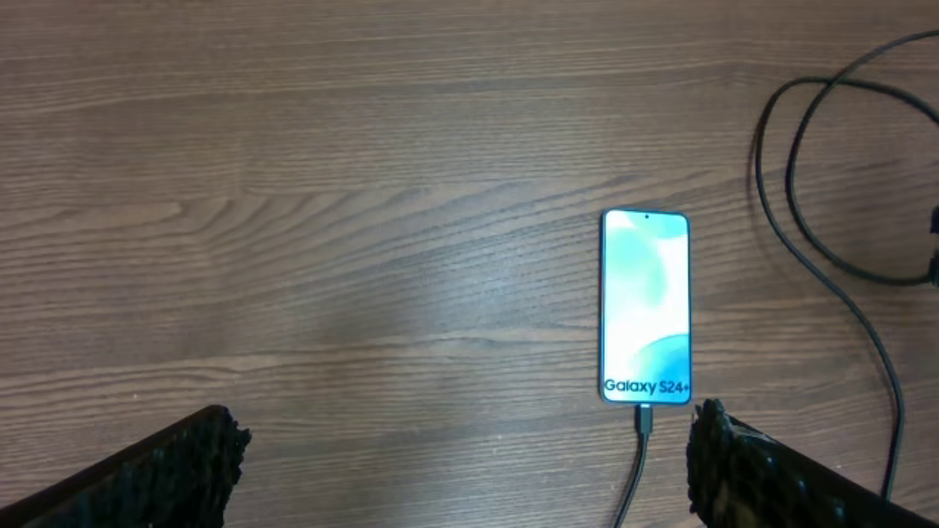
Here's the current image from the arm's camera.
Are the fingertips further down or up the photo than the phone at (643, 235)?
down
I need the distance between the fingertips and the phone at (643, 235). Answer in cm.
~34.0 centimeters
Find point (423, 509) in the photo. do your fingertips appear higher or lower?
higher
